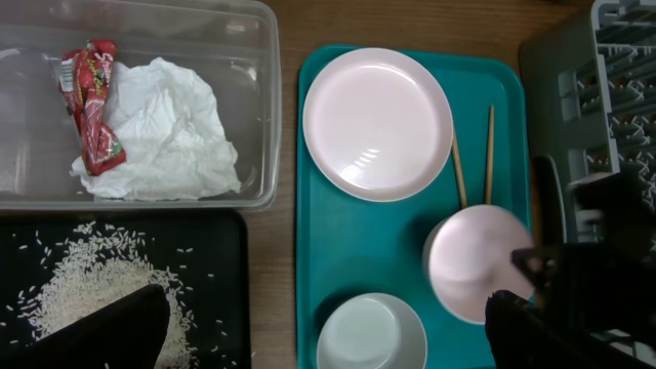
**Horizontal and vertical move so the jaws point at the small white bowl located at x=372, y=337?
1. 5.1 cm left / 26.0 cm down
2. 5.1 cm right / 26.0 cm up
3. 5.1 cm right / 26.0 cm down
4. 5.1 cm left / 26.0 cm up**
3

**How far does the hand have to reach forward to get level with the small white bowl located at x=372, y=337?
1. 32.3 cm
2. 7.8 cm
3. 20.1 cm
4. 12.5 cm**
3

